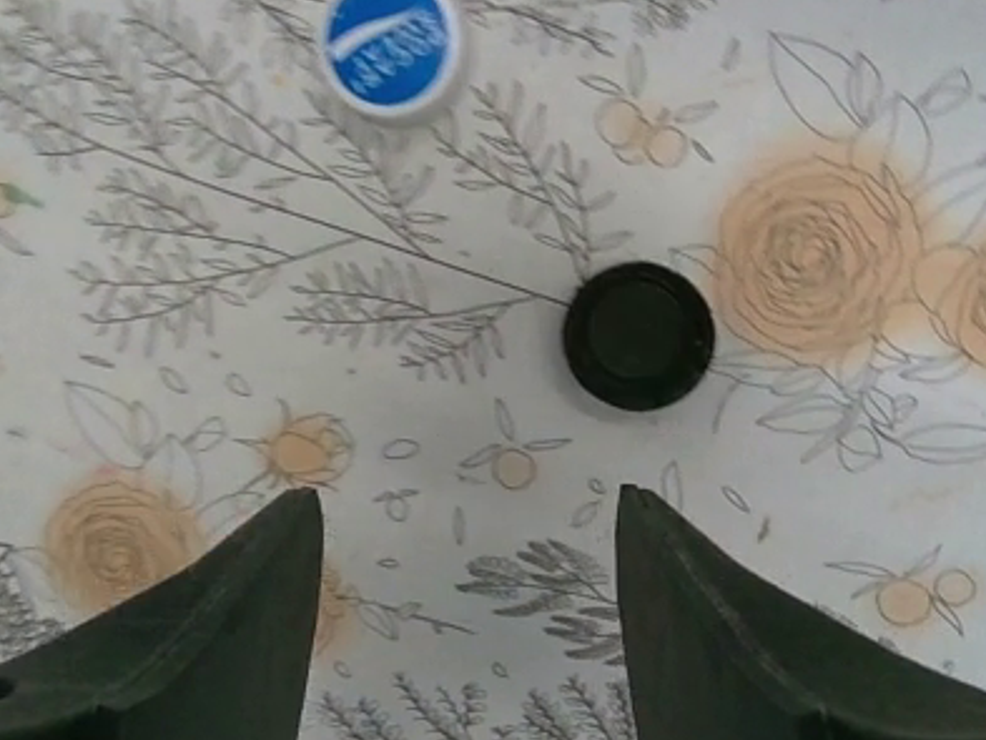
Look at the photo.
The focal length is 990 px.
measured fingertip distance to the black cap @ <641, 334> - 7.0 cm
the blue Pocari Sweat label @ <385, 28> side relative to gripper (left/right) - left
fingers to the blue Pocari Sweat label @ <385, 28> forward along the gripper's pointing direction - 9.3 cm
